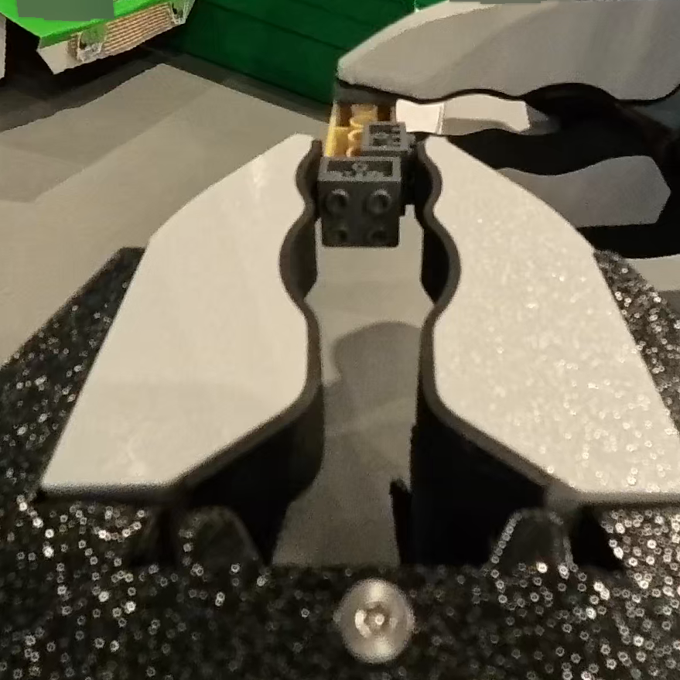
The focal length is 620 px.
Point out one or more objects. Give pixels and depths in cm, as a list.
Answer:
- small dark grey brick assembly (361,204): 11.8 cm
- tan brick (346,138): 13.5 cm
- grey table (76,168): 31.3 cm

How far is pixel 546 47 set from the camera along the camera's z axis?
0.425ft

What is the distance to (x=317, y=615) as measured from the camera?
57 millimetres

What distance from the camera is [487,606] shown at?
57mm

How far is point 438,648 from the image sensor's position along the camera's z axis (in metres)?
0.056

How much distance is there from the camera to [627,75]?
0.445ft

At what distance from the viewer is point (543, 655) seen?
0.055 m

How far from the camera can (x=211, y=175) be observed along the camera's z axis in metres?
0.344
